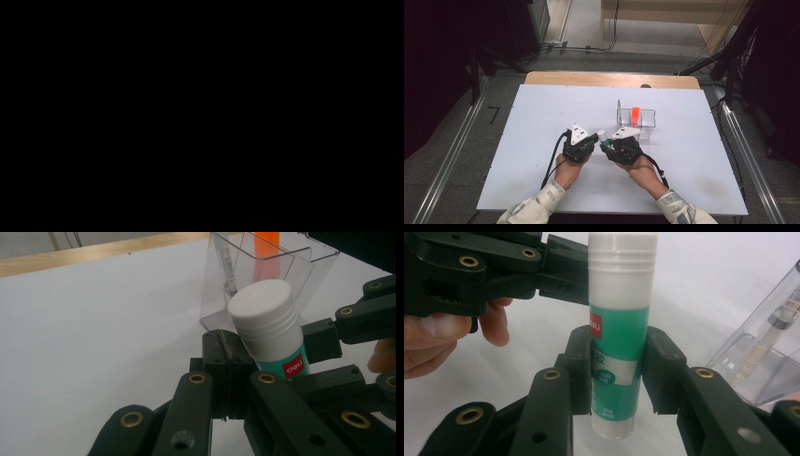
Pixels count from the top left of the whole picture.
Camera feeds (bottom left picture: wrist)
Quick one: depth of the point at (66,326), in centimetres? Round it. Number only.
22
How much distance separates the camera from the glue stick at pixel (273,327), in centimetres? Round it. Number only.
8
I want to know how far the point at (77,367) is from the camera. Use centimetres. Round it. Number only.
19
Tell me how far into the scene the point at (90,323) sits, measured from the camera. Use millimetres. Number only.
227
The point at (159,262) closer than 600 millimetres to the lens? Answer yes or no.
yes
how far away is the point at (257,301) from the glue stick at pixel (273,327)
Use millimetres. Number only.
12
